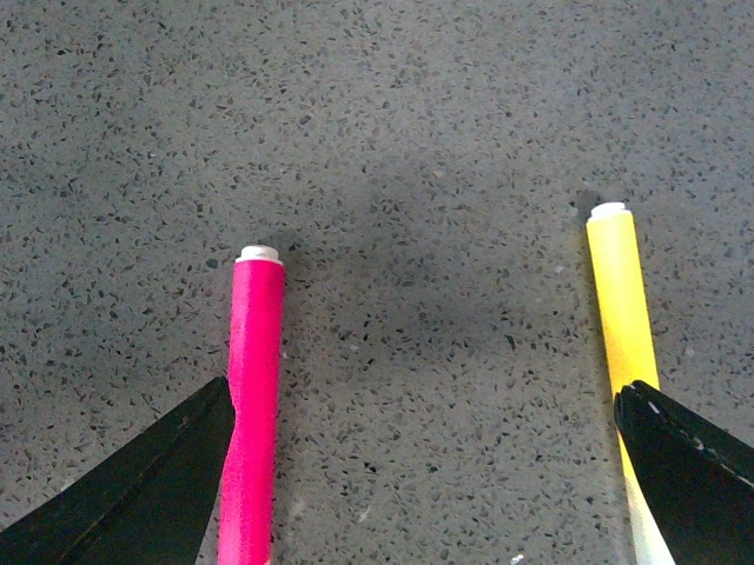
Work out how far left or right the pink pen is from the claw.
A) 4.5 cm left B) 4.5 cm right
A) 4.5 cm left
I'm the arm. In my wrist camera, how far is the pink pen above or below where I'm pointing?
0.2 cm up
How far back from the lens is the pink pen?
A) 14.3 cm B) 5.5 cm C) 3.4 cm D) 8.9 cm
A) 14.3 cm
